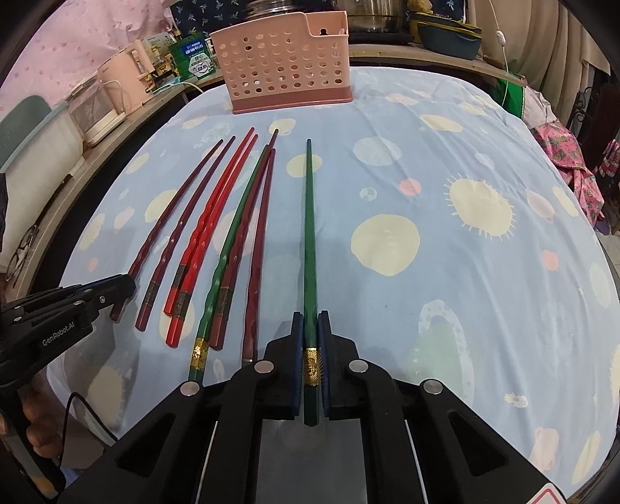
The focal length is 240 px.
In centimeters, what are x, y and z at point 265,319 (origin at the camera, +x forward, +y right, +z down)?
(13.4, -2.6, 3.4)

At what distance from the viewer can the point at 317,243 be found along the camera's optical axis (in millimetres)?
156

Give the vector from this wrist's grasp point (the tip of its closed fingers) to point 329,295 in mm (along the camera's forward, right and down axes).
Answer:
(7, 9, -17)

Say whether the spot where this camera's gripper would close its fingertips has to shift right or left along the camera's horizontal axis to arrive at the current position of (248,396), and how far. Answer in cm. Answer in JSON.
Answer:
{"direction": "left", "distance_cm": 1.9}

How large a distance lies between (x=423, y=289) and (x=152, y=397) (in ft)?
0.607

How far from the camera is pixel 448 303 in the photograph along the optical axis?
0.398 ft

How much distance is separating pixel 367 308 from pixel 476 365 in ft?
0.241

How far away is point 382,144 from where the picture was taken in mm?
204

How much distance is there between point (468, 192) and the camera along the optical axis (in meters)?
0.161

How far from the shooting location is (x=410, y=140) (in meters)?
0.203

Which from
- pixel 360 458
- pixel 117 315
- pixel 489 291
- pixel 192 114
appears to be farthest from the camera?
pixel 192 114

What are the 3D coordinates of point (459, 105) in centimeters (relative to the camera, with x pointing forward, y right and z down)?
(25.6, 22.5, -23.6)

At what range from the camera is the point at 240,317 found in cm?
13.7

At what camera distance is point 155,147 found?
304mm

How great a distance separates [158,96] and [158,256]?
0.659 m

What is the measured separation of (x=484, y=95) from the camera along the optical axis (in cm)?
29.4

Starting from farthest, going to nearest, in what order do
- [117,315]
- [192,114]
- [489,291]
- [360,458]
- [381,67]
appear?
1. [381,67]
2. [192,114]
3. [117,315]
4. [489,291]
5. [360,458]

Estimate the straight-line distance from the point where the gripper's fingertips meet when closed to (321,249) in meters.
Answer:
0.050

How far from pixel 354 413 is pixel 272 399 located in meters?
0.025

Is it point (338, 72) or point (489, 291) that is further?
point (338, 72)

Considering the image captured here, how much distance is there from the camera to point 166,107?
487 millimetres

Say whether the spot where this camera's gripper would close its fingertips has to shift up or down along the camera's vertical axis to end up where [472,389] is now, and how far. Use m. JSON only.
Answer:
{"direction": "down", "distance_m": 0.033}

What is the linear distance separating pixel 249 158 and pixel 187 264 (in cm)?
12.9

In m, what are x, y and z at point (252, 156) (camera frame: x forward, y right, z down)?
(0.226, -0.061, -0.107)

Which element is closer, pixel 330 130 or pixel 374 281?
pixel 374 281

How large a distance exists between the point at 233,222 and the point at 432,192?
155 millimetres

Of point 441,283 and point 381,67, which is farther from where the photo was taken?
point 381,67
